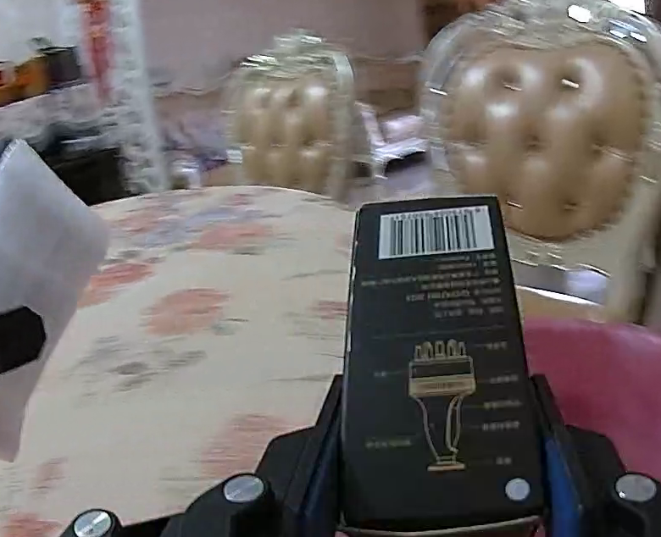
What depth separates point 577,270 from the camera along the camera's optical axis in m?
0.92

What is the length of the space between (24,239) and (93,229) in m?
0.03

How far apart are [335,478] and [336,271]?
42.9cm

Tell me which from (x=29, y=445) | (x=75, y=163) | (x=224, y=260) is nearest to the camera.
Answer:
(x=29, y=445)

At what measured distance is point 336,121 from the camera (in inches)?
53.37

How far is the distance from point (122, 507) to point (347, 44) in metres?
5.24

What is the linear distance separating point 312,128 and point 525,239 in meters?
0.69

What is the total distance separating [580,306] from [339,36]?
461.6cm

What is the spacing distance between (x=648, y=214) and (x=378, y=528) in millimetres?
893

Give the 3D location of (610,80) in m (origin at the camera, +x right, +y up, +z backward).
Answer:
(0.476, 0.336, -0.774)

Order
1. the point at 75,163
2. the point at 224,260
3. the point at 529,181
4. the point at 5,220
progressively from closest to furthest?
the point at 5,220 < the point at 224,260 < the point at 529,181 < the point at 75,163

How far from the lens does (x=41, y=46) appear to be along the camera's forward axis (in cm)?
263.7

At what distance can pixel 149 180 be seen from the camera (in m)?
2.77

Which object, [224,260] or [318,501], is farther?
[224,260]

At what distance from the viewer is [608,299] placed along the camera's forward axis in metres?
0.88

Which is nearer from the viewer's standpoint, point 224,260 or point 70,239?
point 70,239

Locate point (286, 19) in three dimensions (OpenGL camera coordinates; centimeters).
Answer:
(-47.8, 218.6, -428.2)

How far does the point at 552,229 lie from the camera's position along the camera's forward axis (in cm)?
93.4

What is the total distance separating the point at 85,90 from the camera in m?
2.75

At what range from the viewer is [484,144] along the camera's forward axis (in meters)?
0.97

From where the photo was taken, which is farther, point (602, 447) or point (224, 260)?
point (224, 260)

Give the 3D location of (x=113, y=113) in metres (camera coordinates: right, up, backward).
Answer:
(-1.301, 0.874, -2.770)

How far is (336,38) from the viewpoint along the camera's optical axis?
4.78m
